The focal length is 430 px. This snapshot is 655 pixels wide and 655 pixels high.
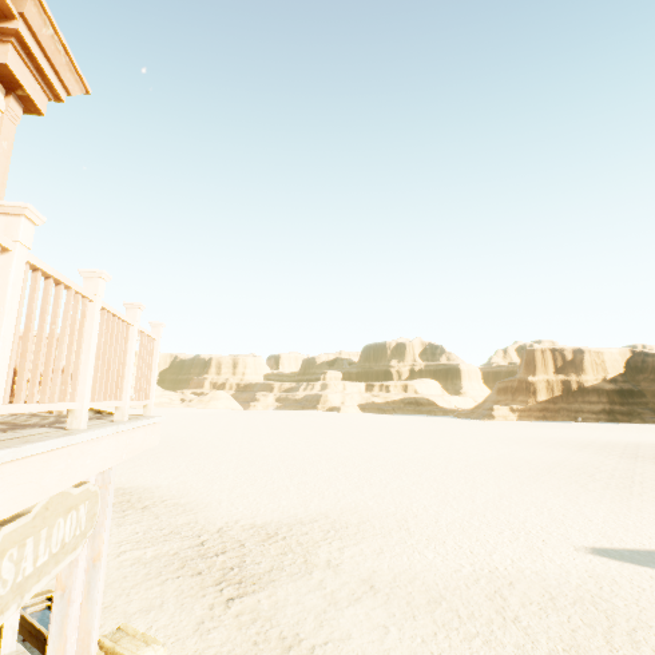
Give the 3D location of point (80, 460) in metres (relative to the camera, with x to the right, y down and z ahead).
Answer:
(-1.48, 0.79, 2.49)

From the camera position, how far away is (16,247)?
180cm

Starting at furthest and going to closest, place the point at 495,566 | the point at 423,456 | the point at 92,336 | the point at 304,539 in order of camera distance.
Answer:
1. the point at 423,456
2. the point at 304,539
3. the point at 495,566
4. the point at 92,336

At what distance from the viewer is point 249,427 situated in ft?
176

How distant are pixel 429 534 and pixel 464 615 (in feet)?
15.6

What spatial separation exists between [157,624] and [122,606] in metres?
1.01

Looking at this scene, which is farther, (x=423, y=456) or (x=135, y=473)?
(x=423, y=456)

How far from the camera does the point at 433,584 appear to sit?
357 inches

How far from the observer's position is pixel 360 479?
67.5ft

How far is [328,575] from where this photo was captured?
30.4 feet

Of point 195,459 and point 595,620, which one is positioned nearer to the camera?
point 595,620

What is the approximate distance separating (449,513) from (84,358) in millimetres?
14634

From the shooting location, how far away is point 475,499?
17.2 metres

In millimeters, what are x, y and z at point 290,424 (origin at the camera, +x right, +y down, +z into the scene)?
(-5511, 13816, 61672)

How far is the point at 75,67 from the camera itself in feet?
17.5

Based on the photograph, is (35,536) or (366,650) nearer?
(35,536)

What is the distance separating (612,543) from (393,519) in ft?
19.4

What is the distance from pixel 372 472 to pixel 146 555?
14.4m

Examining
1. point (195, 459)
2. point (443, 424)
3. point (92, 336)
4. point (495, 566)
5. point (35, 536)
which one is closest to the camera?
point (35, 536)

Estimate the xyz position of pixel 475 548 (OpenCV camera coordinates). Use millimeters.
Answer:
(3737, 5653, 11412)

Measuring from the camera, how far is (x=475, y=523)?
13798 millimetres

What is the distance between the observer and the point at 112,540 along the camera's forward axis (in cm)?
1077

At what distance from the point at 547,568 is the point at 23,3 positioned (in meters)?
13.6
